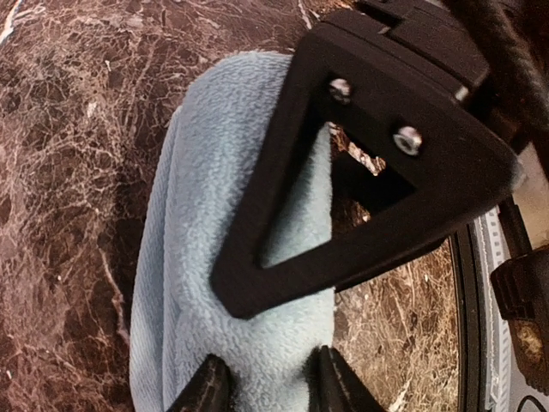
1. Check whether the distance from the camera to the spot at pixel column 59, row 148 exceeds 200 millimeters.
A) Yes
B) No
B
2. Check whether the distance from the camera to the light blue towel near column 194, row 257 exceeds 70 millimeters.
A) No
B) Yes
B
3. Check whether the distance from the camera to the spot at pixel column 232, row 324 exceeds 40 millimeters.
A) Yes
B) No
A
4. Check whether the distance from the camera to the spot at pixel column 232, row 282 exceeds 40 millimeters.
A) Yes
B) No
A
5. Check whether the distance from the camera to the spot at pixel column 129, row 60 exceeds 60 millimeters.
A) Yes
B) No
A
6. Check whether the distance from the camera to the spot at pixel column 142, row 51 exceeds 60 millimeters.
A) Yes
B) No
A
